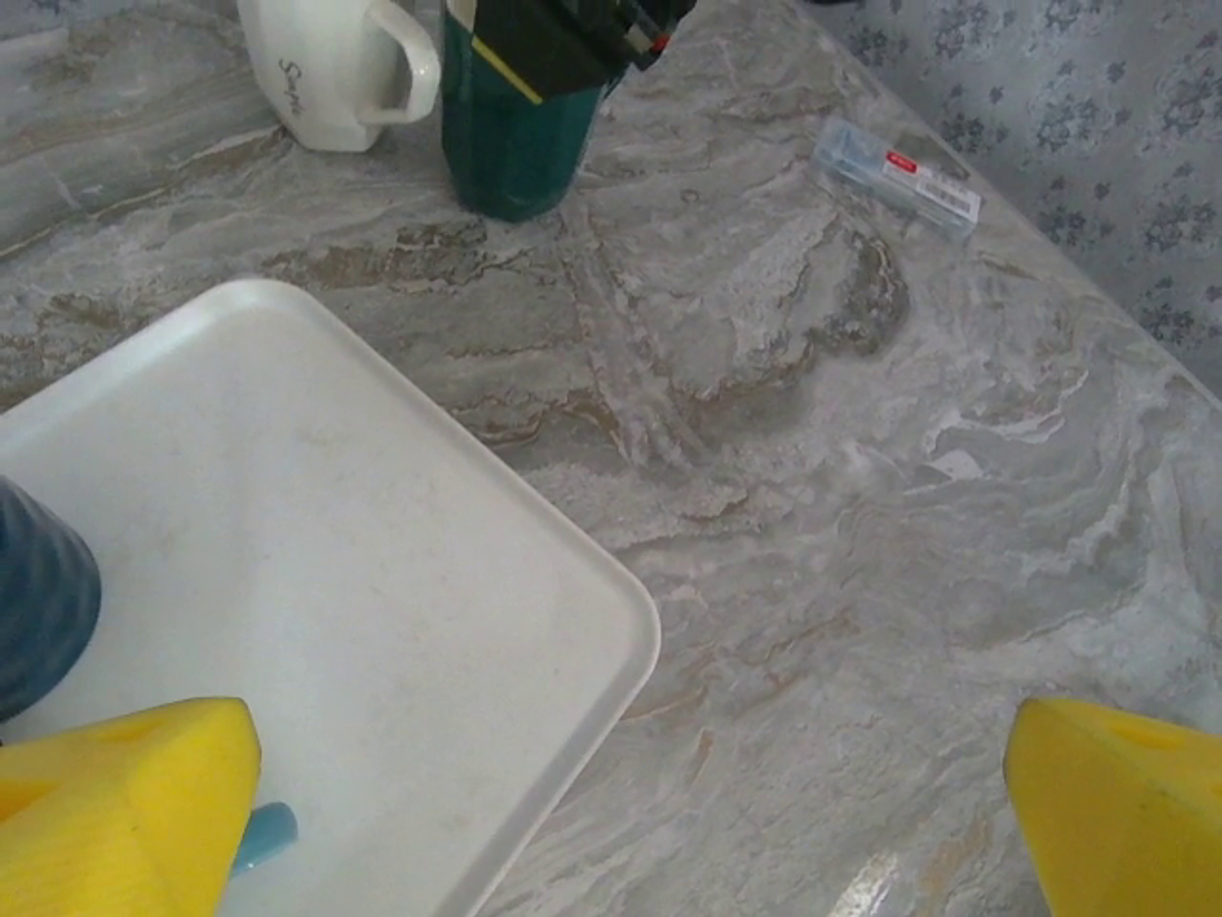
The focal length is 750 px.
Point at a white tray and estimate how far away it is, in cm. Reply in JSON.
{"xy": [382, 574], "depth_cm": 32.4}
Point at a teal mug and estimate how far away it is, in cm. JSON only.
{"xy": [516, 144], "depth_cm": 36.1}
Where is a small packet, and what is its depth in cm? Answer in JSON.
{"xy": [898, 172], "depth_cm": 52.0}
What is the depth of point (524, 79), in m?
0.299
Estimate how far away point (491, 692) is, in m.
0.316
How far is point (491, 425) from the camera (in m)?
0.372
